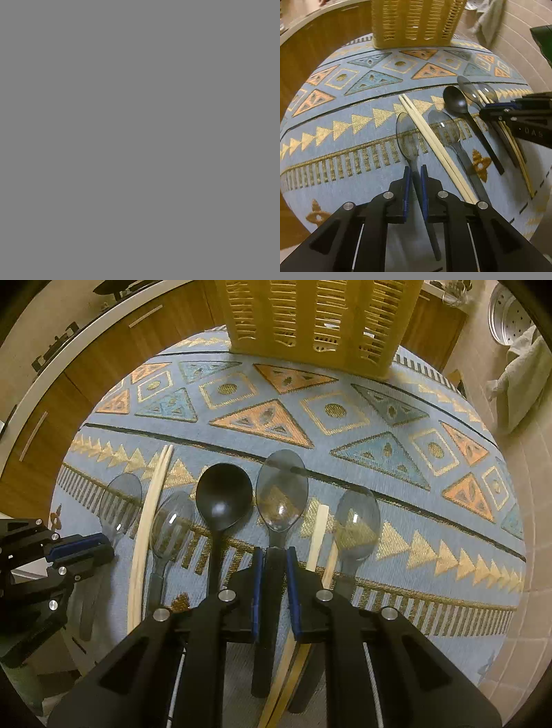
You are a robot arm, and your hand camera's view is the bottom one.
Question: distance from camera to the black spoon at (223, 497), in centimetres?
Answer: approx. 12.7 centimetres

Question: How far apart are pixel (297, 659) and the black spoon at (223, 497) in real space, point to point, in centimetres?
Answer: approx. 11.4 centimetres

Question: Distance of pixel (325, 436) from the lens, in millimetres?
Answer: approx. 155 millimetres

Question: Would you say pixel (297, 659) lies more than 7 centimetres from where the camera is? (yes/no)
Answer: yes

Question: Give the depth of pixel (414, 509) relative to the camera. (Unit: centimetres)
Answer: approx. 13.4 centimetres

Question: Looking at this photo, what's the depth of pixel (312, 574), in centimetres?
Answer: approx. 9.7 centimetres

